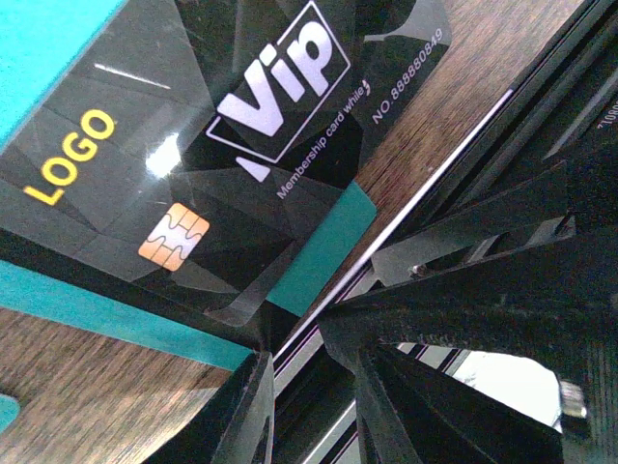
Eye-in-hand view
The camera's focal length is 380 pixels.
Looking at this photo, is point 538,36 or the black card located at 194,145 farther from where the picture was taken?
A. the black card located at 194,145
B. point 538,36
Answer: B. point 538,36
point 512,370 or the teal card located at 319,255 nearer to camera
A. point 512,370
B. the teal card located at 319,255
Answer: B. the teal card located at 319,255
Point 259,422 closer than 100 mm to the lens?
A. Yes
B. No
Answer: A. Yes
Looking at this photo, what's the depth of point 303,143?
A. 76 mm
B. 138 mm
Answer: A. 76 mm
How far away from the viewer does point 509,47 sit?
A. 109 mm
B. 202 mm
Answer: A. 109 mm
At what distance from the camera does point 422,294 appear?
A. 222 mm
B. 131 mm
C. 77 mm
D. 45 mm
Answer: C. 77 mm
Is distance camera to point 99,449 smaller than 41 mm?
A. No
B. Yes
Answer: A. No
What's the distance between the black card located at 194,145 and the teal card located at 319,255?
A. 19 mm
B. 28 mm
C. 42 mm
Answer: C. 42 mm
